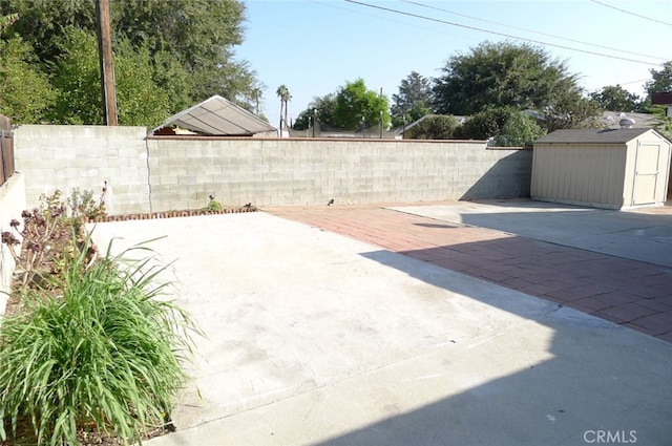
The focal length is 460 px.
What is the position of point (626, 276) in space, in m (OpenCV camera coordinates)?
(3.56, 0.66, 5.69)

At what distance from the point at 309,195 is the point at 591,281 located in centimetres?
701

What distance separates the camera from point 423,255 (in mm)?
6445

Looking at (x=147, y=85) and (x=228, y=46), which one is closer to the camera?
(x=147, y=85)

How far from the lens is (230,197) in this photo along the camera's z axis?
10.2 m

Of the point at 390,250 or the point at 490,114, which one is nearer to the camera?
the point at 390,250

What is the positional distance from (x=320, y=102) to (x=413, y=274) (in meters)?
41.8

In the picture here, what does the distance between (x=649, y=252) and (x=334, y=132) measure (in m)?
14.6

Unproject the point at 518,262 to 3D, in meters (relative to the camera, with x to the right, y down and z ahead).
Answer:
(2.45, 0.54, 6.23)

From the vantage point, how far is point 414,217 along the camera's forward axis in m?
9.99

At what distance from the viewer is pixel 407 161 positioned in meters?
12.6

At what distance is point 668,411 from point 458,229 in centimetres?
609

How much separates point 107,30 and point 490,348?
9272mm

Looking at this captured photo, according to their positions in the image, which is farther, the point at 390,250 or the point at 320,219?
the point at 320,219

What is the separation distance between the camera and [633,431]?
251cm

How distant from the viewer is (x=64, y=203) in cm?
841

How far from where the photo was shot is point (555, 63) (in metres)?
31.8

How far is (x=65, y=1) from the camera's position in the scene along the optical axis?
54.5ft

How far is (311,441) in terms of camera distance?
237 cm

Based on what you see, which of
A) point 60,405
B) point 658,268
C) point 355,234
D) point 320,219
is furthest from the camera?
point 320,219

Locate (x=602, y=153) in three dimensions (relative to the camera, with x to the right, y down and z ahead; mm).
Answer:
(7182, -1870, 12516)

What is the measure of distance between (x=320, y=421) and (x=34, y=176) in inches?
311

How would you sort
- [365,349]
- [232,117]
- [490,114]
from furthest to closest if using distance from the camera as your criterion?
[490,114] > [232,117] > [365,349]
